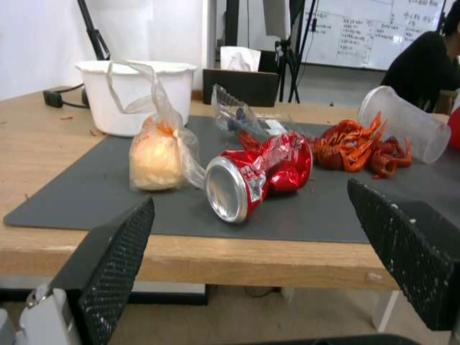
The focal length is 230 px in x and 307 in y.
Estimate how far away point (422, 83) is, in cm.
152.5
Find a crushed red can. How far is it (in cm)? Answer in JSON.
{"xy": [240, 178], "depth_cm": 21.9}
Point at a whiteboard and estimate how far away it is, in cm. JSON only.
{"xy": [362, 34], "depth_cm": 235.5}
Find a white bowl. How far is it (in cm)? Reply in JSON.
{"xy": [132, 86], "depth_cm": 37.4}
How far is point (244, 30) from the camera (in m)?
2.502
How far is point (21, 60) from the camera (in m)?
0.740
